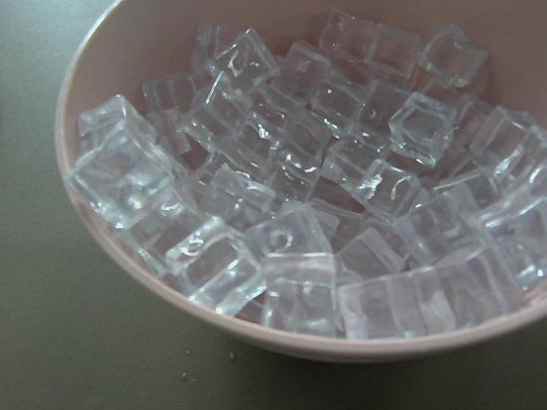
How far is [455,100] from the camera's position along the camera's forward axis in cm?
21.4

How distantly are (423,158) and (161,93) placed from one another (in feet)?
0.389

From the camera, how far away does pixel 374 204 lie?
19.2 centimetres

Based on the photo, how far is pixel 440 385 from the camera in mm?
193

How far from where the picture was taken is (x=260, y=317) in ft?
0.425

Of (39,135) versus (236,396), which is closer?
(236,396)

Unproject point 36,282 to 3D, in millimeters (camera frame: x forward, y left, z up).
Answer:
(231, 121, -40)

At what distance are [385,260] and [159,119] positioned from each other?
0.111 metres

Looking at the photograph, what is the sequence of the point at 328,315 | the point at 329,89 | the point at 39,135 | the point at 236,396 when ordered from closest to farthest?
the point at 328,315
the point at 236,396
the point at 329,89
the point at 39,135

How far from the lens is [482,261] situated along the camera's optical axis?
139mm

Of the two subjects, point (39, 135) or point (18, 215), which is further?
point (39, 135)

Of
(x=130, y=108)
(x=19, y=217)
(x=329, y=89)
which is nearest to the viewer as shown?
(x=130, y=108)

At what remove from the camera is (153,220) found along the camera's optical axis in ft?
0.466

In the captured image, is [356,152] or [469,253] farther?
[356,152]

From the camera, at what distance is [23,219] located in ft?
0.830

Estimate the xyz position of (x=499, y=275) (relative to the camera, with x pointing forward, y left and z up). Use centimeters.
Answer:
(13.7, -6.7, -2.1)

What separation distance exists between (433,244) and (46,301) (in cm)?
18.3

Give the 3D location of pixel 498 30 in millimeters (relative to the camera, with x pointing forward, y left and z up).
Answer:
(207, -99, 77)

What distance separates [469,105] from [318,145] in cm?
6.9

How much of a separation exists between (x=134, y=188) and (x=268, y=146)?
0.078 meters

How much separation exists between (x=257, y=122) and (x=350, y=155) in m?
0.044

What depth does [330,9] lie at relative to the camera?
0.236m

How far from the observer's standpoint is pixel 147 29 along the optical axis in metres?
0.203
